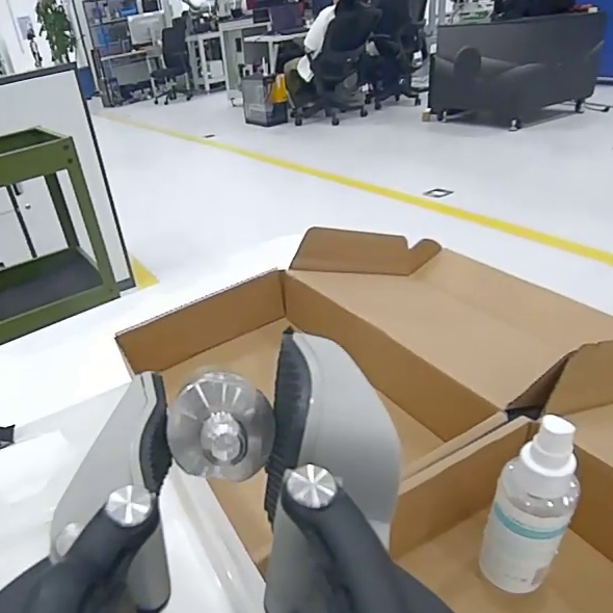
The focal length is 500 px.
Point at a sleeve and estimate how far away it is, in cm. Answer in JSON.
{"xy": [313, 43], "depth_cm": 398.3}
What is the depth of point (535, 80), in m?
3.137
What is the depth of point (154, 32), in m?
5.948
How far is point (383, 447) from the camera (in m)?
0.099
